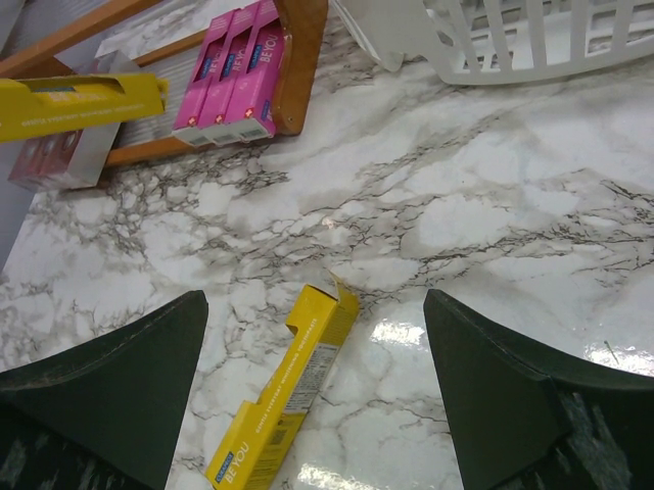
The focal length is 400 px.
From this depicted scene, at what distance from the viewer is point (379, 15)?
0.914 feet

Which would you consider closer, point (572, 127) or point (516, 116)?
point (572, 127)

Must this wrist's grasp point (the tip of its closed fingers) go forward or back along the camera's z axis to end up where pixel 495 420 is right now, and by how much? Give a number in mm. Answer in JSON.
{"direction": "back", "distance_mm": 62}

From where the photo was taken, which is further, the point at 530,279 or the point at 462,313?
the point at 530,279

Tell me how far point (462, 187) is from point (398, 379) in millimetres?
147

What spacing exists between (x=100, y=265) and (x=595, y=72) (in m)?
0.55

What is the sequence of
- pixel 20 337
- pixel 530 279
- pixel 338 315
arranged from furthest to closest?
1. pixel 20 337
2. pixel 338 315
3. pixel 530 279

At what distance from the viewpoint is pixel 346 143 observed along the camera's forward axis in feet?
1.21

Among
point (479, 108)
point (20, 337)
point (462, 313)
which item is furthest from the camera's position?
point (20, 337)

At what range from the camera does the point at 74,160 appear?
1.643 feet

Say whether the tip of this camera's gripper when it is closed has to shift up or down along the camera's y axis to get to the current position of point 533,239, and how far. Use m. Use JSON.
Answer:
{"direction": "up", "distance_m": 0.025}

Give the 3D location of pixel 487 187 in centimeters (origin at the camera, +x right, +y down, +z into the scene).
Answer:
(11.5, -4.3, 29.0)

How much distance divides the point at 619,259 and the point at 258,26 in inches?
15.07

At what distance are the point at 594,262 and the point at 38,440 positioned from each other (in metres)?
0.27

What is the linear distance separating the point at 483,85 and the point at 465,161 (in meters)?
0.07

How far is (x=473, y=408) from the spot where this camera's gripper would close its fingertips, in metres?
0.07

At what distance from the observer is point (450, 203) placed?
30.0 centimetres

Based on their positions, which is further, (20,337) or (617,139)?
(20,337)

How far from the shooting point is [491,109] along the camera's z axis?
1.014 ft

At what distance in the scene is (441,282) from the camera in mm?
283

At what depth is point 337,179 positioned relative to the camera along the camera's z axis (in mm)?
361

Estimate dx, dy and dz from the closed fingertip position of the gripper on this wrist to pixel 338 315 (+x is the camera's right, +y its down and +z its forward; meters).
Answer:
(0.012, 0.029, 0.134)

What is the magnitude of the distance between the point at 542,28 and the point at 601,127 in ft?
0.26

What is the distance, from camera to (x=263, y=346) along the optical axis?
340 mm

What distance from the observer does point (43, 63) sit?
24.19 inches

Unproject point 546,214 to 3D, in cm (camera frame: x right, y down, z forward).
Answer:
(14.3, -2.1, 26.4)

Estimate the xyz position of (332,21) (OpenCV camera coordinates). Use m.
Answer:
(0.003, -0.247, 0.437)
